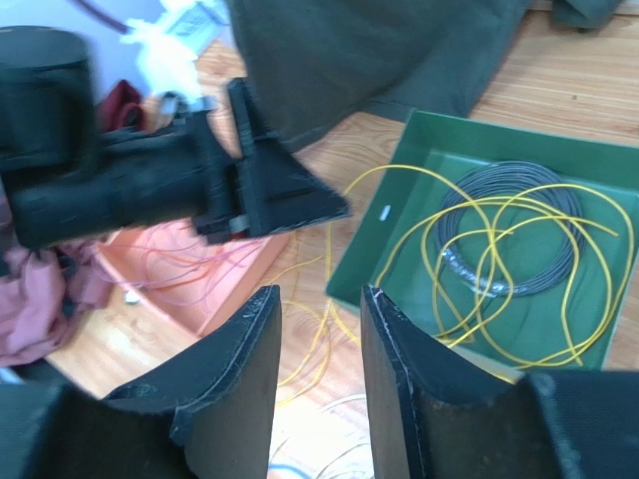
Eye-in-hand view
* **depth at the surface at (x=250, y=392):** 8 cm
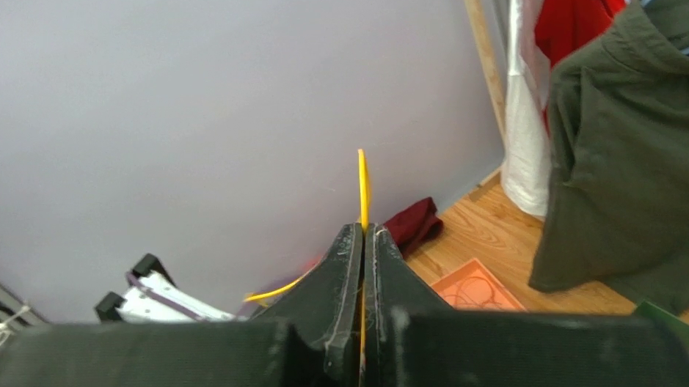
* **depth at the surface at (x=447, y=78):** 97 cm
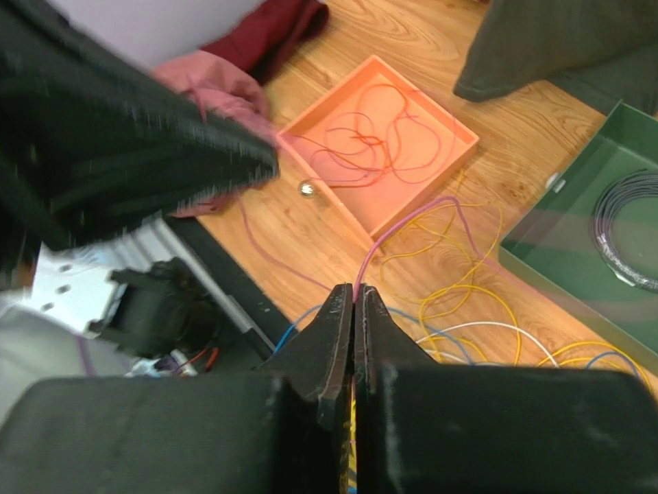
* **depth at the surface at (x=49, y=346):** 60 cm
